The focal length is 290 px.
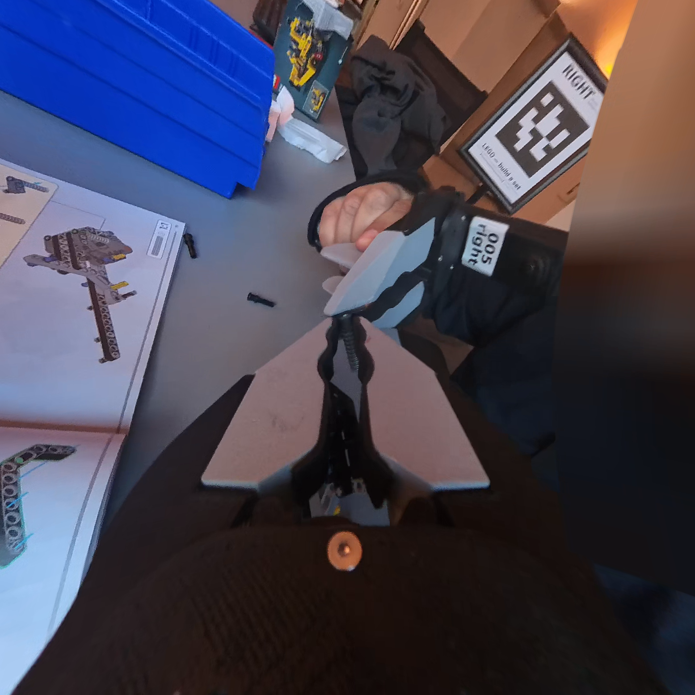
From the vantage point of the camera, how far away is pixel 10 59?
221mm

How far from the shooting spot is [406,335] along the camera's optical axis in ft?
1.660

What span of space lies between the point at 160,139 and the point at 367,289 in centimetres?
27.3

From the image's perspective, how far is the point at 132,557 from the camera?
0.052 metres

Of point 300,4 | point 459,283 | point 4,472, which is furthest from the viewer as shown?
point 300,4

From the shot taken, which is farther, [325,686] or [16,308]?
[16,308]

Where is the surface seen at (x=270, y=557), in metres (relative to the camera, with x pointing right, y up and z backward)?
(-0.013, -0.035, -0.049)

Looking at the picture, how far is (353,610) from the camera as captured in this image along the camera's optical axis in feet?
0.142

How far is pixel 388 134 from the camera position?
90.7 centimetres

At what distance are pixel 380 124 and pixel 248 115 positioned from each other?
828 millimetres

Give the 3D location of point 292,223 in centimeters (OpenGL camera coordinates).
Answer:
(-7.1, 16.0, -37.4)

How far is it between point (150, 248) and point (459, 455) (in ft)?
0.896

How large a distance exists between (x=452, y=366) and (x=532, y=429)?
30.2 cm

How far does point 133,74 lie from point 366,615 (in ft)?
1.182

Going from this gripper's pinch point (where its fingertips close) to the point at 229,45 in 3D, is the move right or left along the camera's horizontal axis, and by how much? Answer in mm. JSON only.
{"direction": "left", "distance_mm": 146}

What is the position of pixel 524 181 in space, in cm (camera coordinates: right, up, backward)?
(48.2, 45.4, -79.5)

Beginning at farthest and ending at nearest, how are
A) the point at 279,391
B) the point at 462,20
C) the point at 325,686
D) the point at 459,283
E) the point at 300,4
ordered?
the point at 462,20 > the point at 300,4 > the point at 459,283 > the point at 279,391 > the point at 325,686

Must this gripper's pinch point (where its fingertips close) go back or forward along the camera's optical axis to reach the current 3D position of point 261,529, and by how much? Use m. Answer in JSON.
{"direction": "back", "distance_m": 0.100}

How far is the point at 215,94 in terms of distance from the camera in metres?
0.243

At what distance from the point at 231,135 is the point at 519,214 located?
4.351m

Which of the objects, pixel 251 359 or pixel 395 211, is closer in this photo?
pixel 395 211

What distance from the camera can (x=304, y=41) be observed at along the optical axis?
52.4 centimetres

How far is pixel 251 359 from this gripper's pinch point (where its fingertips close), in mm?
118

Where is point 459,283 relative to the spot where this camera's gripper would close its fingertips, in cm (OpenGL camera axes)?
(15.8, 7.6, -26.1)

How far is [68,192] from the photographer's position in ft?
0.737

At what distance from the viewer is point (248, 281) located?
28.1 centimetres

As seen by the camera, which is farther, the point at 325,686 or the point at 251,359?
the point at 251,359
